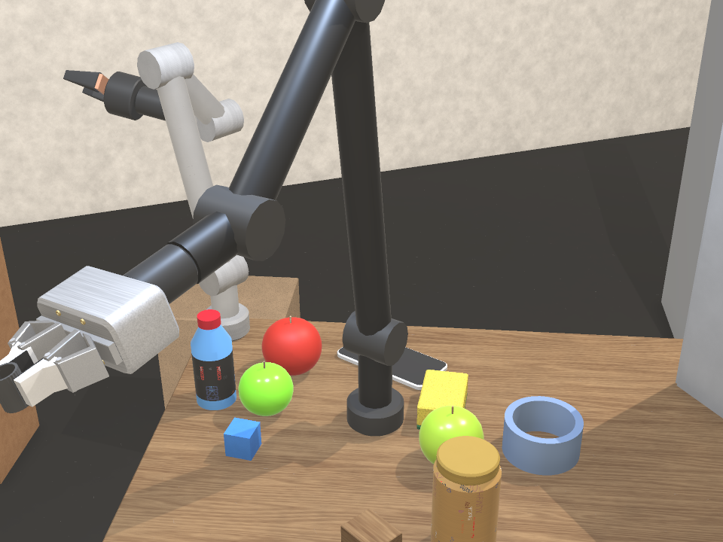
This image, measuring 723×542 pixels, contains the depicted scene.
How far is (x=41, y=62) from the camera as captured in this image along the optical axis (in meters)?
3.742

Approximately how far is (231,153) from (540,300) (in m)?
1.587

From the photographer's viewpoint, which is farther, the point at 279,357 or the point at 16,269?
the point at 16,269

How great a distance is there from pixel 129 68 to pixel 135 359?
11.057 ft

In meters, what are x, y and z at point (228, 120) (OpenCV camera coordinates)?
(-0.197, -0.224, 1.398)

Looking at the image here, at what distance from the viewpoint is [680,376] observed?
1.286 metres

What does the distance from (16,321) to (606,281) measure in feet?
6.849

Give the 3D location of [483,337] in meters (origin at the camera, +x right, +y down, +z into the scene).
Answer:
(0.182, 0.100, 1.409)

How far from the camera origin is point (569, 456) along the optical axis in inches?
44.54

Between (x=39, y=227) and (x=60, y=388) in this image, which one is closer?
(x=60, y=388)

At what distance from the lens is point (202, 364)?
4.007 ft

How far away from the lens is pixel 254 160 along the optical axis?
84.5 centimetres

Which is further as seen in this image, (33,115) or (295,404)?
(33,115)

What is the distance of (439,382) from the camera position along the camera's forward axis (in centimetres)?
124.5

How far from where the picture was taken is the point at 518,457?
44.85 inches

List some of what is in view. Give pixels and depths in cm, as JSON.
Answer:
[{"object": "sponge", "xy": [441, 392], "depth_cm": 122.4}, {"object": "jar", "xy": [465, 491], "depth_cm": 95.0}]

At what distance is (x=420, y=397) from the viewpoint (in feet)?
3.990

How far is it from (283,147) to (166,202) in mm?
3433
